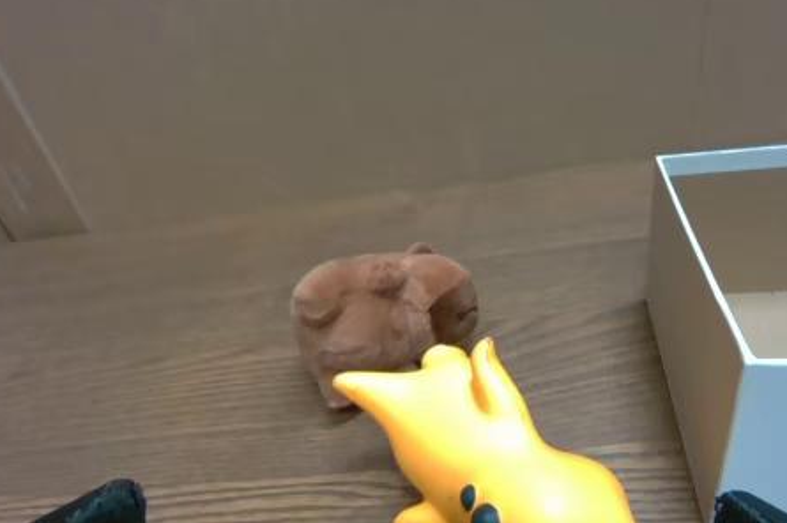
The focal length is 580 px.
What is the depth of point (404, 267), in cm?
33.6
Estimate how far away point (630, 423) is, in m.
0.30
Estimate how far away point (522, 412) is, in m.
0.24
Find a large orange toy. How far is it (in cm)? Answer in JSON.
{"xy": [527, 500], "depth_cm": 20.4}
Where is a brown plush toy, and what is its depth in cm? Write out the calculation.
Location: (386, 304)
Edges: (301, 353), (458, 265)
Size in the image = √((458 - 301)² + (353 - 265)²) = 180 px
Physical size ≈ 10.5 cm
Distance from the camera = focal length · physical size / size in the image = 580 · 10.5 / 180 = 33.8 cm
